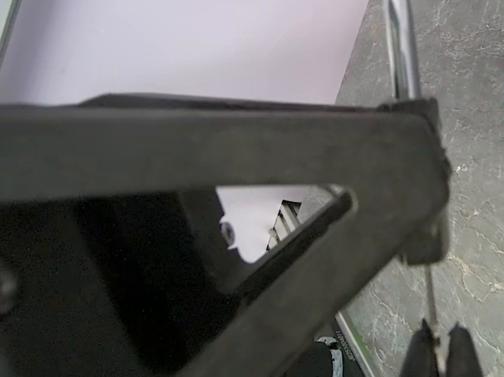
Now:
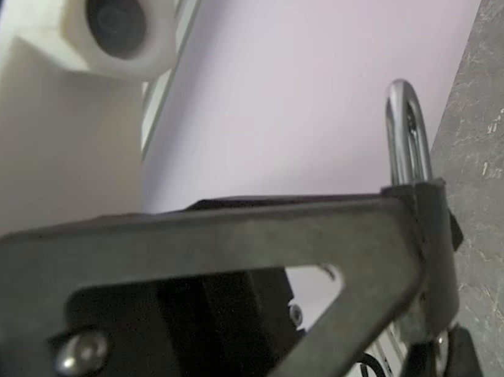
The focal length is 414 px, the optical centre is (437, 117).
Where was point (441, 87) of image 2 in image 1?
[355, 11]
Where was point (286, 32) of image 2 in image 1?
out of view
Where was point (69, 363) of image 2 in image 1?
moved
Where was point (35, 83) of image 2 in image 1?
out of view
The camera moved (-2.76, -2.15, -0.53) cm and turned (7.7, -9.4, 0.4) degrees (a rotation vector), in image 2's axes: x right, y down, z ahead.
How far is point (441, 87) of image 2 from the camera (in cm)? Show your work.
In image 1: (355, 11)
Lens distortion: small, but non-square pixels can throw off triangulation
Depth by eye ~ 68.6 cm
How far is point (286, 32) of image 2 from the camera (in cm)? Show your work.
In image 1: out of view, so can't triangulate
Depth by eye ~ 60.3 cm
